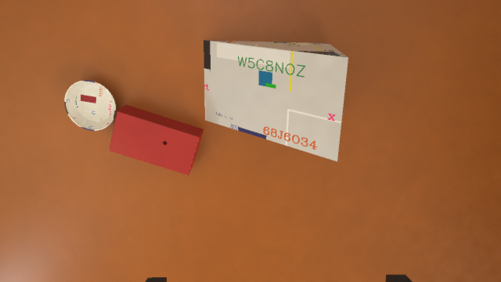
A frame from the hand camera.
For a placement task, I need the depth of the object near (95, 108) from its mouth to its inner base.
1.1 cm.
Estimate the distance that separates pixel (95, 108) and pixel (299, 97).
23.6 cm.
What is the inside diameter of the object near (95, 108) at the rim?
5.4 cm.
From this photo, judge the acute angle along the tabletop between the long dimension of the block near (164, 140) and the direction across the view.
18 degrees.
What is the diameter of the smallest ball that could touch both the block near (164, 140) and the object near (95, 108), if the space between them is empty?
0.5 cm.
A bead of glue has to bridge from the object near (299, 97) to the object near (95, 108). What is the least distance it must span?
9.6 cm.
